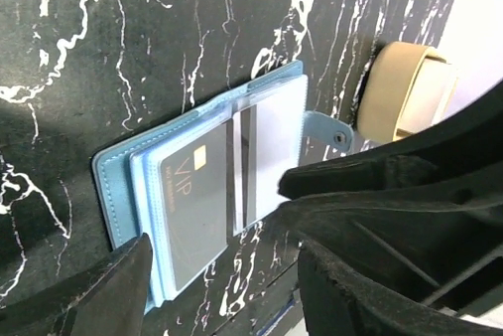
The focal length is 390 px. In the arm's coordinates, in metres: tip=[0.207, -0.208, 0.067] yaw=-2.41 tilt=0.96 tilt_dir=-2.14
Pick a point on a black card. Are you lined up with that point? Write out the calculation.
Black card: at (195, 181)
Spot straight below the gripper: (147, 205)
Error right in the picture ≈ 0.031 m
Error up in the picture ≈ -0.005 m (measured in the arm's xy plane; from this camera angle, the point appears above the landing spot)
Picture right, in the arm's axes = (cos(yaw), sin(yaw)) = (cos(-2.41), sin(-2.41)) = (-0.744, -0.668)
Picture up, in the arm's axes = (-sin(yaw), cos(yaw)) = (0.668, -0.744)
Move = error right × picture right + error up × picture up = 0.031 × (-0.744, -0.668) + (-0.005) × (0.668, -0.744) = (-0.026, -0.017) m
Goal = tip + move = (0.207, -0.208) + (-0.026, -0.017) = (0.181, -0.225) m
Length of the move = √((-0.026)² + (-0.017)²) = 0.031 m
Lined up (within 0.02 m)? 0.031 ≥ 0.02, so no
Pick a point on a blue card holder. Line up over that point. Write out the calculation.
Blue card holder: at (127, 169)
Spot straight below the gripper: (147, 205)
Error right in the picture ≈ -0.004 m
Error up in the picture ≈ 0.018 m
Picture right, in the arm's axes = (cos(yaw), sin(yaw)) = (cos(-2.41), sin(-2.41)) = (-0.744, -0.668)
Picture up, in the arm's axes = (-sin(yaw), cos(yaw)) = (0.668, -0.744)
Move = error right × picture right + error up × picture up = -0.004 × (-0.744, -0.668) + 0.018 × (0.668, -0.744) = (0.015, -0.011) m
Goal = tip + move = (0.207, -0.208) + (0.015, -0.011) = (0.222, -0.219) m
Length of the move = √(0.015² + (-0.011)²) = 0.019 m
Already lined up (within 0.02 m)? 0.019 < 0.02, so yes
